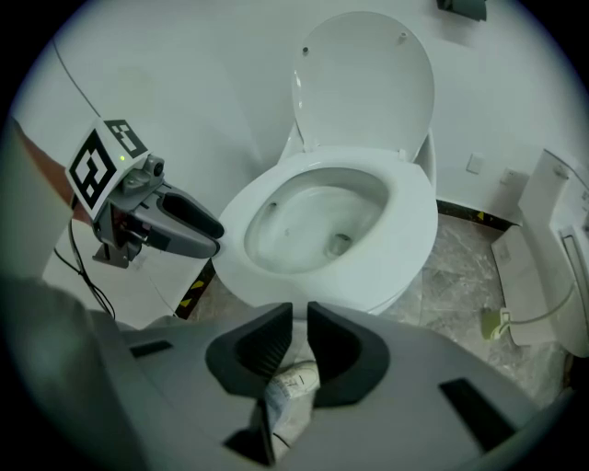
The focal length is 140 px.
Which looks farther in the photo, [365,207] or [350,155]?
[365,207]

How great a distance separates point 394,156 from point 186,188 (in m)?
0.82

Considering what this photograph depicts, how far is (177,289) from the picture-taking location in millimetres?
520

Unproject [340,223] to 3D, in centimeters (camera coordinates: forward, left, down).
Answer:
(45.6, -14.8, -3.7)

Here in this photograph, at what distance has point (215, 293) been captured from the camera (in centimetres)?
63.8

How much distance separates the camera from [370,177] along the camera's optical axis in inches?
10.84

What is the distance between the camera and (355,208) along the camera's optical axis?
1.323 feet

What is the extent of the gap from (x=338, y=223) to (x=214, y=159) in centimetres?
71.9

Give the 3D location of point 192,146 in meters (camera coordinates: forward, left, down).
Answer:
(0.514, 0.506, -0.425)

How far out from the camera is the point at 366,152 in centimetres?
29.8

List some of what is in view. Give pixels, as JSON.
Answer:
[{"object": "bowl", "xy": [317, 216]}]

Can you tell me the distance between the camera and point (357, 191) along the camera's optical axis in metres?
0.37

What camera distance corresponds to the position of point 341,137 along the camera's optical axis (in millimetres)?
337

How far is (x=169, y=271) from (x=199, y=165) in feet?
1.75

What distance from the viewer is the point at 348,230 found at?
45.8 centimetres

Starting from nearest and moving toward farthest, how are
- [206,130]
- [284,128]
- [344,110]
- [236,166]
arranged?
[344,110]
[206,130]
[284,128]
[236,166]

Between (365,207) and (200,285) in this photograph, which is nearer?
(365,207)

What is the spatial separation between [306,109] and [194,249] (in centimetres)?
45.8
